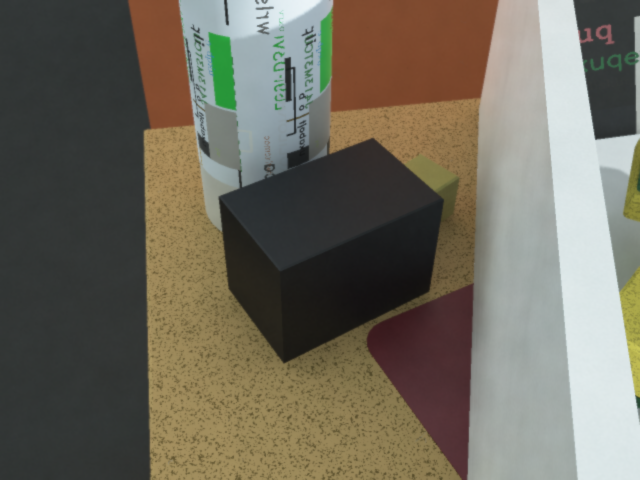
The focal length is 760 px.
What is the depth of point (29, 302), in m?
1.25
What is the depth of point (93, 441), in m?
1.06
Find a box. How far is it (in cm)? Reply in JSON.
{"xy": [329, 245], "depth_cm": 34.2}
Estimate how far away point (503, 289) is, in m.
0.29
